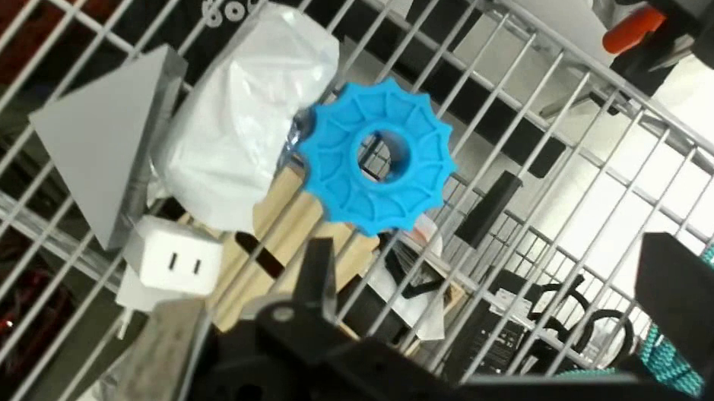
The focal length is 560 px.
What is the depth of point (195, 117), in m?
0.27
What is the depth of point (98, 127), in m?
0.27
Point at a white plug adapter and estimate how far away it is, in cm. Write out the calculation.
Position in the image: (173, 255)
Edge pixels: (126, 244), (219, 272)
Span in pixels = √((219 − 126)² + (272 − 244)²) = 97 px
True span ≈ 4.7 cm
Distance = focal length × true span ÷ span in pixels = 560 × 4.7 ÷ 97 = 27.1 cm
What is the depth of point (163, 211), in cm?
31.1
